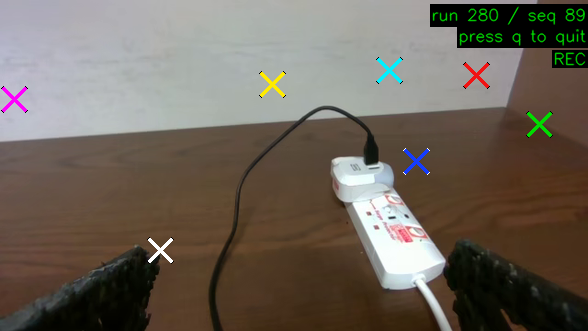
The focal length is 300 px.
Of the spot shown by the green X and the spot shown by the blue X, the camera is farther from the spot shown by the green X.
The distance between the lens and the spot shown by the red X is 62.4cm.
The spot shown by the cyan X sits 59.5cm from the camera.
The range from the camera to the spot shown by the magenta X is 54.1cm.
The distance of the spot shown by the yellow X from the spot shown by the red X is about 43.0cm.
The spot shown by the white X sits 32.7cm from the camera.
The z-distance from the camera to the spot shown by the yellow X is 58.3cm.
